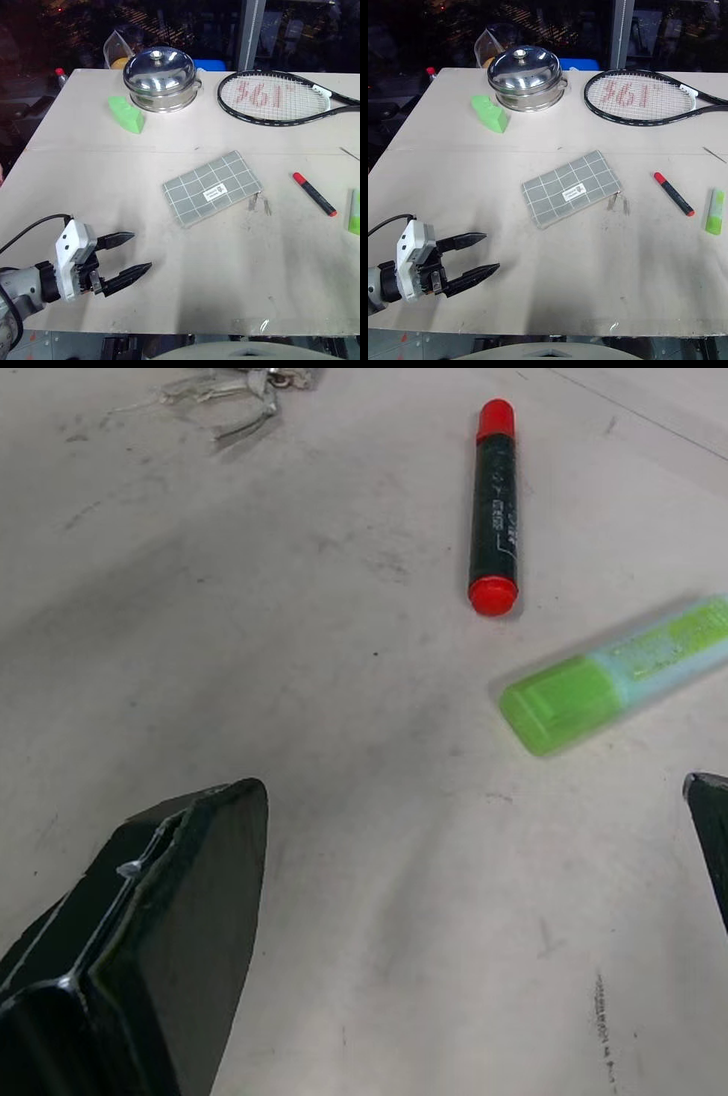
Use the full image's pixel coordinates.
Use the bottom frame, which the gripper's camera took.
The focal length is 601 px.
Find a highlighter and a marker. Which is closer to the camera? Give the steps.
Highlighter: pixel (629, 671), depth: about 20.5 cm
Marker: pixel (495, 504), depth: about 23.5 cm
Comparison: 20.5 < 23.5
Closer to the camera: highlighter
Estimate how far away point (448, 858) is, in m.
0.172
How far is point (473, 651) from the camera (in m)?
0.210
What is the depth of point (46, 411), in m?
0.252
